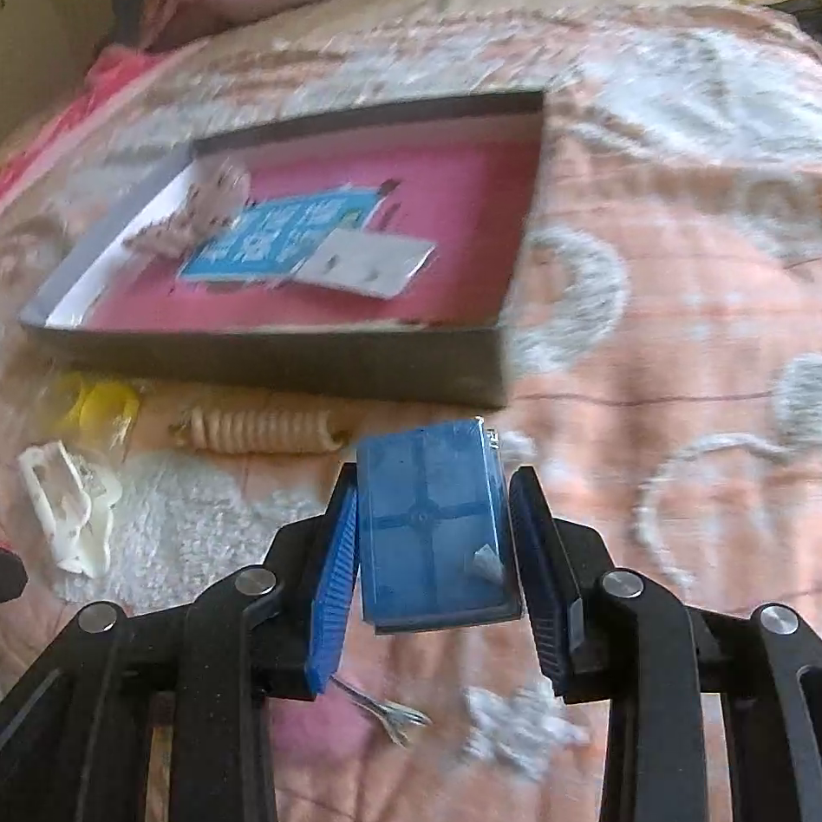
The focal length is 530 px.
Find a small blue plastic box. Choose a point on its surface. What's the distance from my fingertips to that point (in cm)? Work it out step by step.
Where the fingertips would meet: at (443, 495), depth ≈ 12.9 cm
Small blue plastic box: at (430, 531), depth ≈ 10.1 cm
Forward = object depth - fingertip depth = 10.1 - 12.9 = -2.8 cm
Right of the fingertips ≈ -0.3 cm
Down from the fingertips ≈ -0.1 cm
Total distance = √(forward² + right² + down²) = √((-2.8)² + (-0.3)² + (-0.1)²) = 2.8 cm
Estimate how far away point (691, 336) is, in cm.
20.2
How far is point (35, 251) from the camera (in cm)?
41.0
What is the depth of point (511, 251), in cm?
25.3
